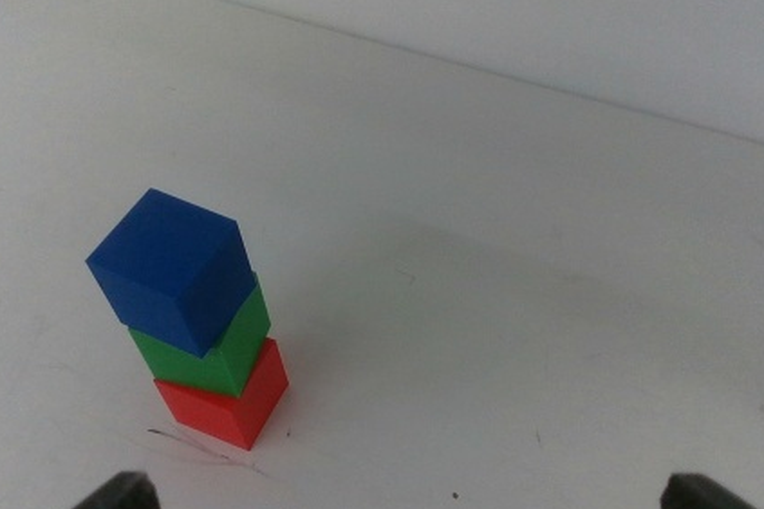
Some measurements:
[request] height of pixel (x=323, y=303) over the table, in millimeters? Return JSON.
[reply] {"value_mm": 0}
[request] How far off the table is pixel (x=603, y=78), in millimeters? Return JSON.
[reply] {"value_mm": 26}
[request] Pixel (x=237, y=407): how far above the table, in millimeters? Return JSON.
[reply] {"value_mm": 45}
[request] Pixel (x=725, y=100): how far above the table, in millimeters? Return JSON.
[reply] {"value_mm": 28}
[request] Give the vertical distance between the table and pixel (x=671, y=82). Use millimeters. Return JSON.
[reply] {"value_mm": 35}
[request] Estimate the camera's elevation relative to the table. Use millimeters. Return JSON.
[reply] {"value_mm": 428}
